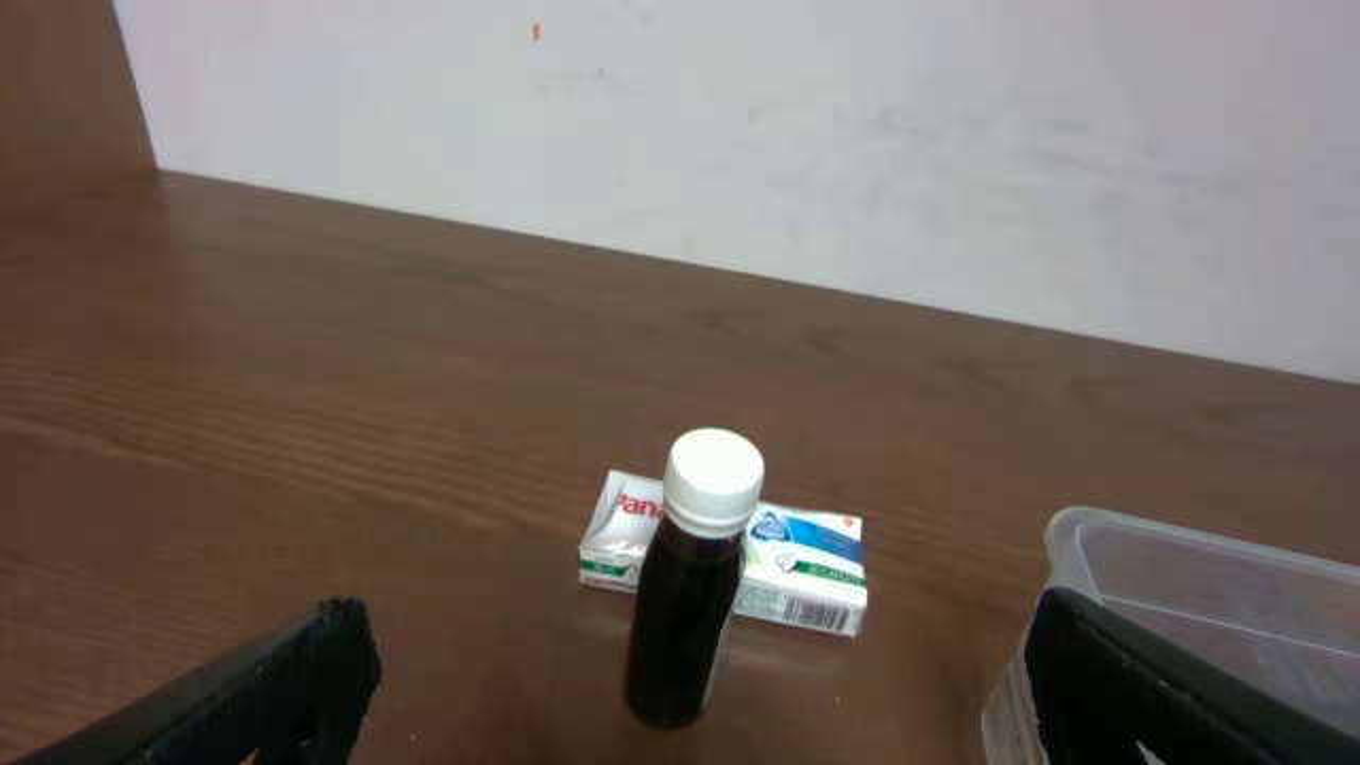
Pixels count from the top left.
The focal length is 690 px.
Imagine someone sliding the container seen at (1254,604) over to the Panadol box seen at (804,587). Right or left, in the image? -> left
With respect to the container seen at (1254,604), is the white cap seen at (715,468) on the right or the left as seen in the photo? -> left
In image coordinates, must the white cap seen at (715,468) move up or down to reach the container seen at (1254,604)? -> down
